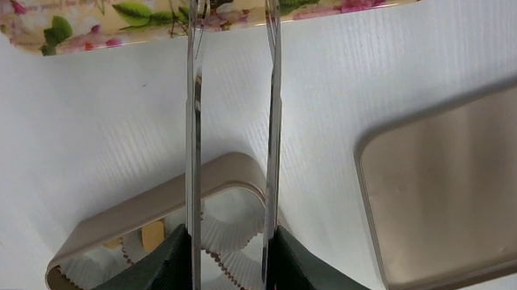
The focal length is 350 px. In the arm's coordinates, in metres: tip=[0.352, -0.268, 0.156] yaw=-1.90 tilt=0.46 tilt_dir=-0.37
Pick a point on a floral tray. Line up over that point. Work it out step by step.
Floral tray: at (49, 16)
Where the gripper would land: (228, 142)
Error right in the picture ~ -0.120 m
Error up in the picture ~ 0.092 m
Picture right, in the arm's axes = (cos(yaw), sin(yaw)) = (cos(-1.90), sin(-1.90)) = (-0.323, -0.946)
Picture up, in the arm's axes = (-sin(yaw), cos(yaw)) = (0.946, -0.323)
Move = error right * picture right + error up * picture up = -0.120 * (-0.323, -0.946) + 0.092 * (0.946, -0.323) = (0.126, 0.084) m
Goal = tip + move = (0.352, -0.268) + (0.126, 0.084) = (0.478, -0.184) m
Length of the move = sqrt(0.126**2 + 0.084**2) = 0.151 m
Already lined up (within 0.02 m)? 0.151 >= 0.02, so no
